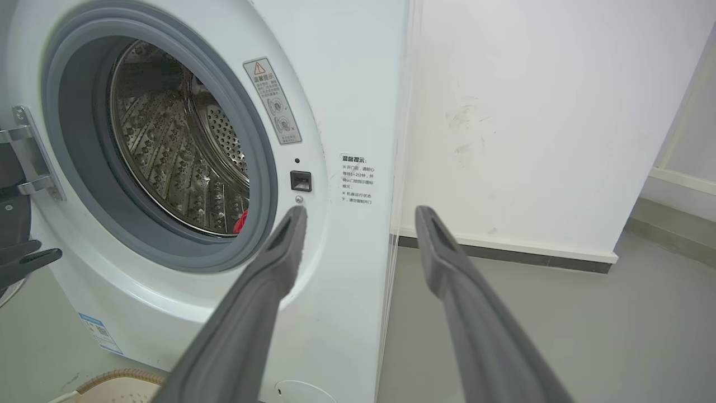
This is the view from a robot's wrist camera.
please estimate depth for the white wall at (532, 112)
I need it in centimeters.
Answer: 72.4 cm.
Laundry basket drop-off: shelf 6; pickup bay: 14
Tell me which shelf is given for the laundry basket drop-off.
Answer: Shelf 6
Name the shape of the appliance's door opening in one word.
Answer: Round
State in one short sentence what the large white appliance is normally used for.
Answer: It is used for washing clothes.
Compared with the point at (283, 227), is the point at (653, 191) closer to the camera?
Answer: Nope.
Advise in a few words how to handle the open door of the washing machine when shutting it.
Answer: Swing it gently until it latches.
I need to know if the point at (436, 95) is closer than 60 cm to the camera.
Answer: Nope.
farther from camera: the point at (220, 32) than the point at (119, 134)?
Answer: Nope.
